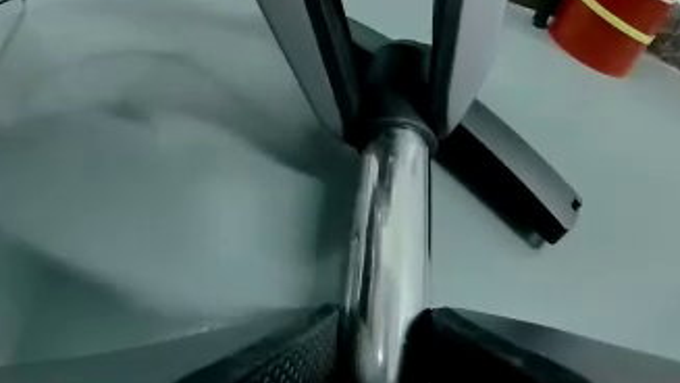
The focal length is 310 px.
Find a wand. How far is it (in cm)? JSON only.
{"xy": [389, 240], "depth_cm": 11.4}
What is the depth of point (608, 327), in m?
0.16
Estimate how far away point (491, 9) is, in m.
0.12
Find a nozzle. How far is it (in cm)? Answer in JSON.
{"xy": [518, 173], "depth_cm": 17.5}
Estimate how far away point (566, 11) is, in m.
0.35
